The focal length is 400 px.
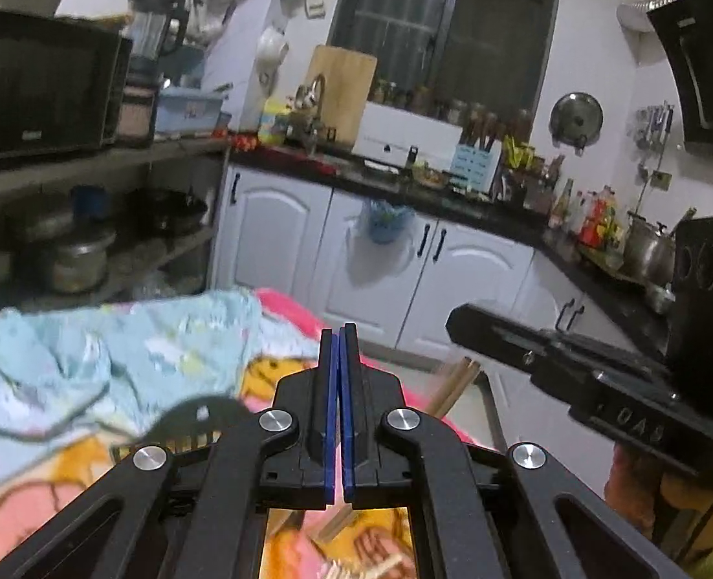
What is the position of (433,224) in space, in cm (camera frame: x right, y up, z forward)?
(28.6, 23.6, 145.1)

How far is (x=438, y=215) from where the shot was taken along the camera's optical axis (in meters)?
1.438

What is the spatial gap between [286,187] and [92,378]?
1166mm

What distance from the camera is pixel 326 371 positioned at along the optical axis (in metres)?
0.099

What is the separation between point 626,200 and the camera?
1.613m

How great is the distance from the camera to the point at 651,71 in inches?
55.27

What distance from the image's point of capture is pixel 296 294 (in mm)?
1632

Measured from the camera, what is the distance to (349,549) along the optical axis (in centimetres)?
36.5

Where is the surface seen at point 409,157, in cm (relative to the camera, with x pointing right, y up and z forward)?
(26.4, 64.1, 187.2)

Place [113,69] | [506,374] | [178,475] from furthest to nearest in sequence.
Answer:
[506,374]
[113,69]
[178,475]

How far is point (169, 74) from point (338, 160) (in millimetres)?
897

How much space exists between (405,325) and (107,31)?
1.441 metres

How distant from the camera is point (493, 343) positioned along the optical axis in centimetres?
16.0

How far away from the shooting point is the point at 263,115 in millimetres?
1808

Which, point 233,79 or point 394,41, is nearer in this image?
point 233,79

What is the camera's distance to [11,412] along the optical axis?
1.047 feet

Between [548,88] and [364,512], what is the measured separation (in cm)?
204.2

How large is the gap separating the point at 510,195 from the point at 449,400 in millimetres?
1838

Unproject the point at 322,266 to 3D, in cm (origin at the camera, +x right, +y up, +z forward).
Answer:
(-13.3, 9.2, 156.7)

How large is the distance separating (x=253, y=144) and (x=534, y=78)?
1.481 meters

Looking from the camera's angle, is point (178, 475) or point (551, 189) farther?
point (551, 189)

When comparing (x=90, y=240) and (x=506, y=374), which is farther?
(x=506, y=374)

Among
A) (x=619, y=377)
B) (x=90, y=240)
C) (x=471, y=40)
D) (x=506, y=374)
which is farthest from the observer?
(x=471, y=40)
